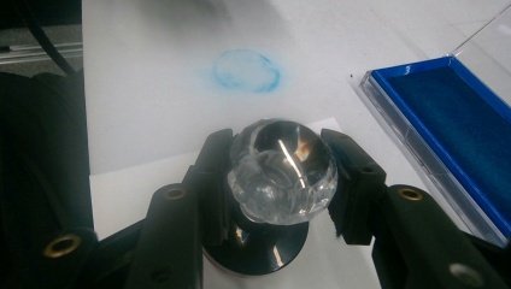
Any idea how wide the faceted crystal ball seen at <282, 174> is?
A) 8 centimetres
B) 5 centimetres
C) 11 centimetres
D) 3 centimetres
D
Give the depth of the faceted crystal ball seen at <282, 174> relative to the camera.
A) 8 centimetres
B) 5 centimetres
A
